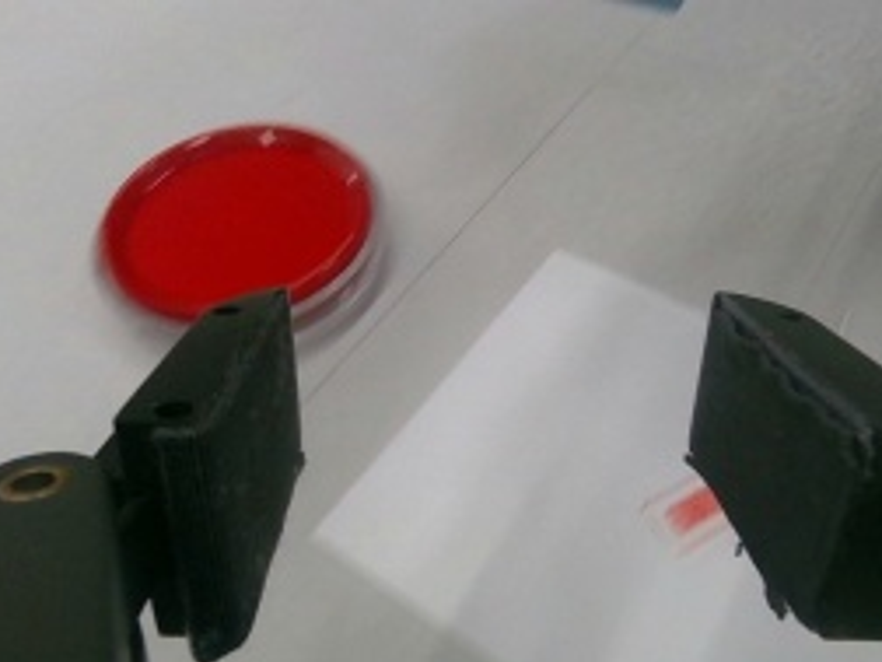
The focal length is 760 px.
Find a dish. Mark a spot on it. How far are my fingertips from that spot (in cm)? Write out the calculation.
Where the fingertips would meet: at (481, 387), depth ≈ 10.8 cm
Dish: at (236, 215), depth ≈ 21.3 cm
Ahead = object depth - fingertip depth = 21.3 - 10.8 = 10.5 cm
Right of the fingertips ≈ -6.4 cm
Down from the fingertips ≈ -5.3 cm
Total distance = √(ahead² + right² + down²) = √(10.5² + (-6.4)² + (-5.3)²) = 13.4 cm
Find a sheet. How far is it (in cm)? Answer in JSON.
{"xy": [547, 527], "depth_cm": 16.8}
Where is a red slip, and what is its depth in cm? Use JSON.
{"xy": [691, 513], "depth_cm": 16.8}
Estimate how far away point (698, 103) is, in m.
0.246
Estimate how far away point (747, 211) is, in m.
0.218
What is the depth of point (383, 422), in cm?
18.6
